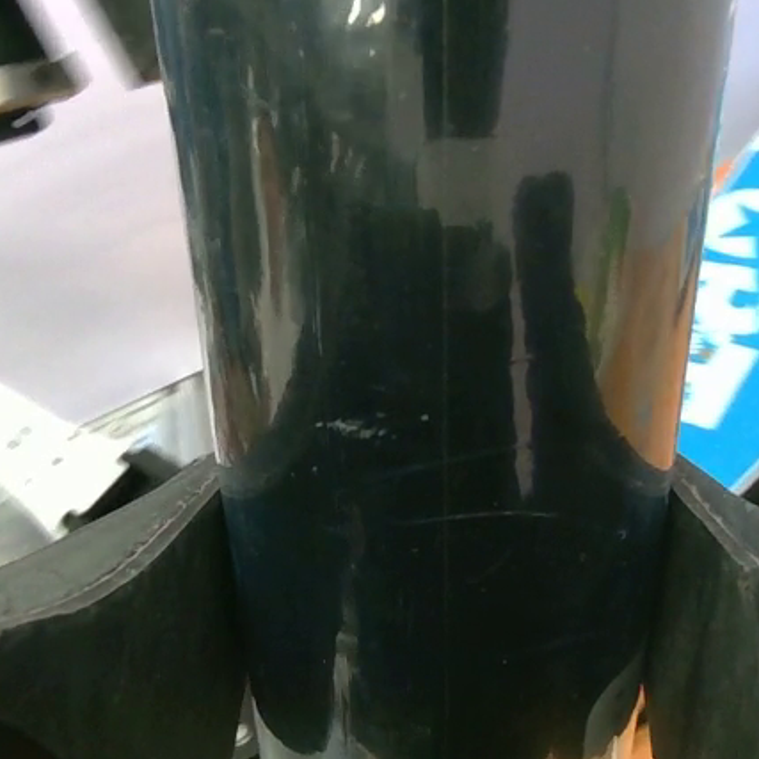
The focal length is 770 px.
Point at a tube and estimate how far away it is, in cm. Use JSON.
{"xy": [445, 98], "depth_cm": 6.8}
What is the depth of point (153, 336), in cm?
72.4
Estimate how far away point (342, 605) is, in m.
0.090
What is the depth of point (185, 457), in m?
0.666
